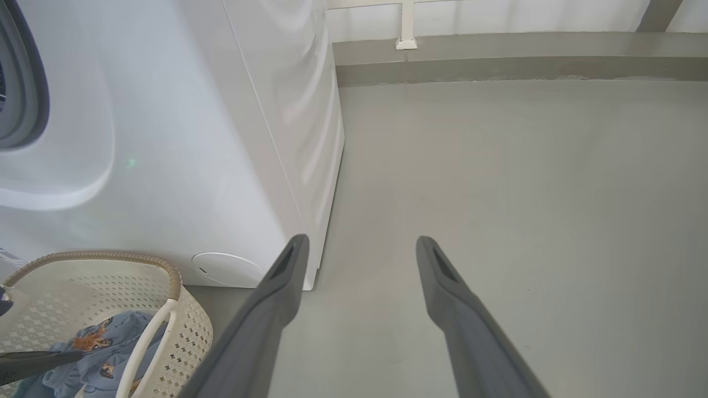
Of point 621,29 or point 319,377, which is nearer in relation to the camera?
point 319,377

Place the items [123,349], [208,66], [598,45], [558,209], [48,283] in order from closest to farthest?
1. [208,66]
2. [123,349]
3. [48,283]
4. [558,209]
5. [598,45]

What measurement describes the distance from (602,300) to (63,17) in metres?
0.622

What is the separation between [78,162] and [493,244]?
1.801ft

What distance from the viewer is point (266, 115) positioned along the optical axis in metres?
0.251

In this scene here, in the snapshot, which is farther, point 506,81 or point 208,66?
point 506,81

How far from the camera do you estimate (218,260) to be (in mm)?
359

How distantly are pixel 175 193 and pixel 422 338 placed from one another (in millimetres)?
339

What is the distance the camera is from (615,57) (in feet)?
2.436

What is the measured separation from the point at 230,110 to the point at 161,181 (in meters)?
0.118

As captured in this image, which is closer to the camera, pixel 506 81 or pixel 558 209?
pixel 558 209

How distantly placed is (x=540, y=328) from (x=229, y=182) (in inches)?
16.28

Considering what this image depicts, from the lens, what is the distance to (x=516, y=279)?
1.306 feet

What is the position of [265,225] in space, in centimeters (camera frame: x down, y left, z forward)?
(2.9, 9.3, 29.2)

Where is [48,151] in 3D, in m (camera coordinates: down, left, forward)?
(-0.048, 0.311, 0.263)

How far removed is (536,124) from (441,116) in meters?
0.227

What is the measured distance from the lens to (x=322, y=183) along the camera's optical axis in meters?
0.456

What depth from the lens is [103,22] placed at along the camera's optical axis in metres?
0.157

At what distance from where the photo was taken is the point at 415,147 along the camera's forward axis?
649 mm

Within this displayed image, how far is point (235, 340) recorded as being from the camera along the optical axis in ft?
0.203

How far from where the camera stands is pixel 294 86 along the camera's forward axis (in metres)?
0.321

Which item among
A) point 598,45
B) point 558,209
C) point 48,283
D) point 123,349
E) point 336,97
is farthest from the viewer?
point 598,45

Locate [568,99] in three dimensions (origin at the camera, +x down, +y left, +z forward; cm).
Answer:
(-26.8, -58.4, 72.2)
